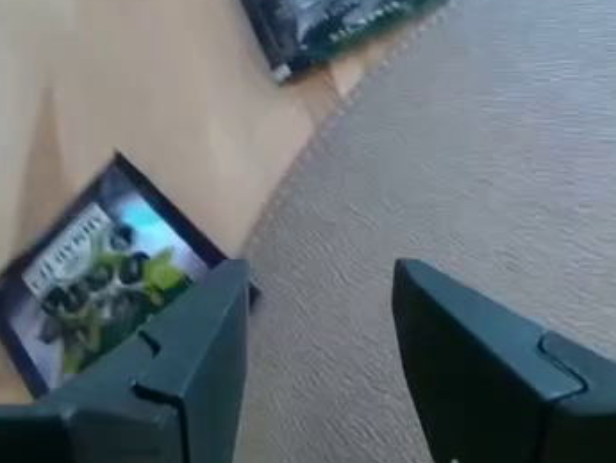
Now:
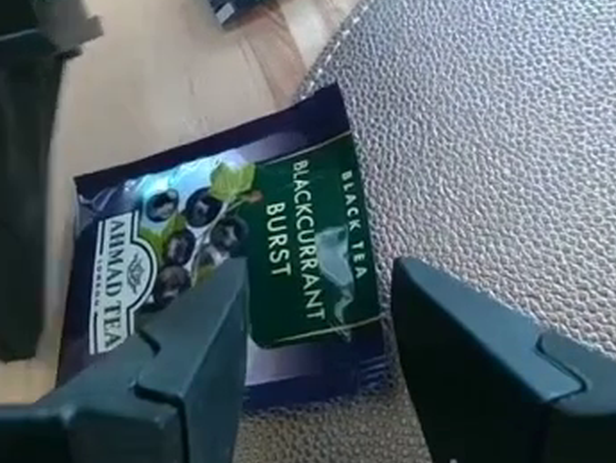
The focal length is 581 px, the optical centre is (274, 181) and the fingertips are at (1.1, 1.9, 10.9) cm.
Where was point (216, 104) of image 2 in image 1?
[274, 155]
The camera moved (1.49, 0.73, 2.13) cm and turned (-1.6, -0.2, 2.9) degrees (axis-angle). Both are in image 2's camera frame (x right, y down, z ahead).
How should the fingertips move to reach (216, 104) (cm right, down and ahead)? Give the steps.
Match in image 1: (274, 155)
Lens distortion: small
Corrected for the turn = (274, 155) rotated by (1.6, 0.2, -2.9) degrees = (274, 139)
Parallax in x = 274 - 216 = 58 px
Pixels from centre = 274 - 274 = 0 px
Depth = (focal length × move right - pixels from centre × move ahead) / parallax = (581 × 1.49 - 0 × 2.13) / 58 = (865.69 - 0) / 58 = 865.69 / 58 = 14.9 cm
Right of the camera = (x - centre x) × depth / focal length = (216 - 274) × 14.9 / 581 = -1.5 cm
Down from the camera = (y - centre y) × depth / focal length = (104 - 181) × 14.9 / 581 = -2.0 cm
From the fingertips = (right, down, depth) - fingertips = (-1.5, -2.0, 14.9) - (1.1, 1.9, 10.9) = (-2.6, -3.9, 4.0) cm
Between the fingers? no
